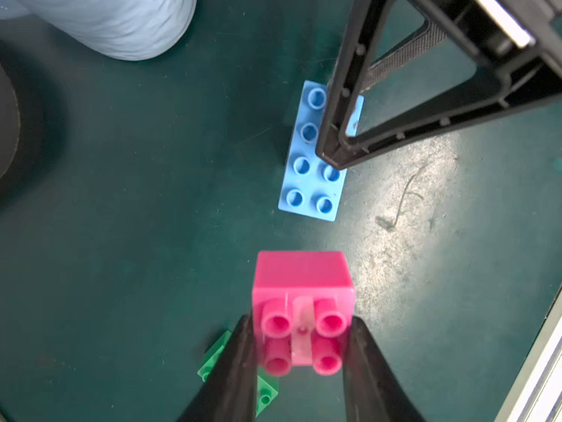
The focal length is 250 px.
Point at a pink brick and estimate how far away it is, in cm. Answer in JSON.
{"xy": [302, 292], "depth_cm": 7.5}
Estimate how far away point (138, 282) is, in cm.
21.1
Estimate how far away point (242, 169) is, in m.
0.202
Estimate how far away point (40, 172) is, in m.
0.193
